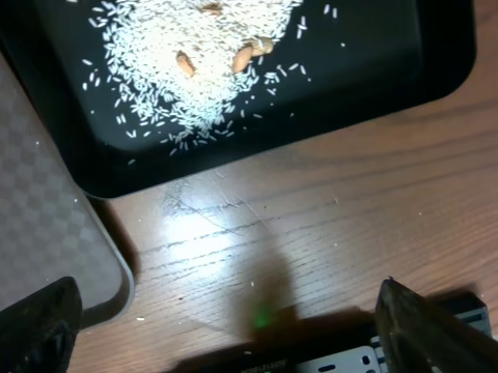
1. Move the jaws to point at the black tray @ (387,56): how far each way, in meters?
Jog 0.117 meters right and 0.056 meters up.
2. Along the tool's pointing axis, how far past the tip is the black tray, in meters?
Around 0.187 meters to go.
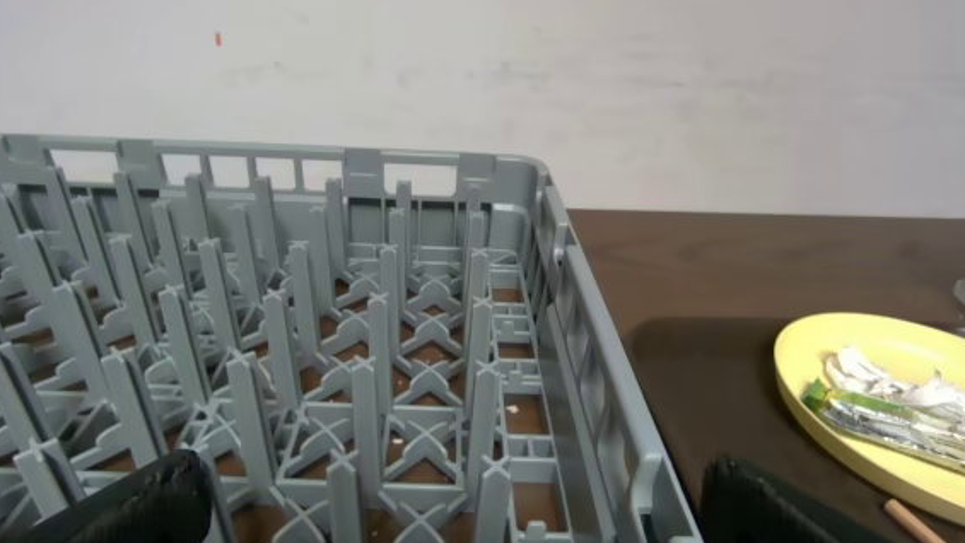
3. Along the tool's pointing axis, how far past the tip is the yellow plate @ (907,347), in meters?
Around 0.269 meters to go.
